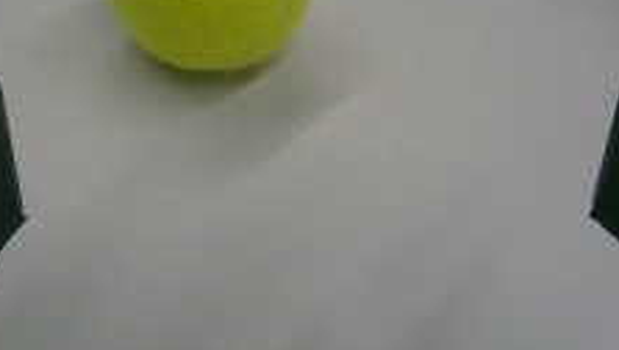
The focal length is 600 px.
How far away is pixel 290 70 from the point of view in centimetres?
20.8

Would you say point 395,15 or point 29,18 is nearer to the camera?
point 29,18

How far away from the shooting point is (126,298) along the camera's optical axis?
14.9cm

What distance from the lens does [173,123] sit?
18.6 centimetres

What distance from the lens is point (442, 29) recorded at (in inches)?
9.21

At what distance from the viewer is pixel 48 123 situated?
17.9 centimetres

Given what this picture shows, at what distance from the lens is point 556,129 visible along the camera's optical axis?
0.682ft

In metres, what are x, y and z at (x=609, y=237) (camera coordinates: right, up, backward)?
(0.088, -0.018, -0.182)

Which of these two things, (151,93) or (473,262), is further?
(151,93)

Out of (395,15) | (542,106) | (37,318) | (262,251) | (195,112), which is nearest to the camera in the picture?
(37,318)

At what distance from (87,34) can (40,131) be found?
47mm

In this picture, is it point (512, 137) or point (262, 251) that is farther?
point (512, 137)

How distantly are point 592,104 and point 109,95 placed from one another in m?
0.167

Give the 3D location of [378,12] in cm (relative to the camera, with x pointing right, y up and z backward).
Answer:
(2.7, 6.4, -23.5)

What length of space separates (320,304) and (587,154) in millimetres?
108

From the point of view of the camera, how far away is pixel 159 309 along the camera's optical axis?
0.488ft

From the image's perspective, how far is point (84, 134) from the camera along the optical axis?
178mm

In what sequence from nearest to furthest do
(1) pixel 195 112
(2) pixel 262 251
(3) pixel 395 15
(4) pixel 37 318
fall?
1. (4) pixel 37 318
2. (2) pixel 262 251
3. (1) pixel 195 112
4. (3) pixel 395 15

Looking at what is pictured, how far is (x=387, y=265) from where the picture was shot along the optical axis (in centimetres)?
16.6

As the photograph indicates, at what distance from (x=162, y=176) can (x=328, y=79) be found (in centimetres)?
6.9

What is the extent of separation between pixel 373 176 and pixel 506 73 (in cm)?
7.5

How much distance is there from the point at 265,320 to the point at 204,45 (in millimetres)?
80

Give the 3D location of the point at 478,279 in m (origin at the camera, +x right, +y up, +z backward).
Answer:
(0.046, -0.028, -0.167)
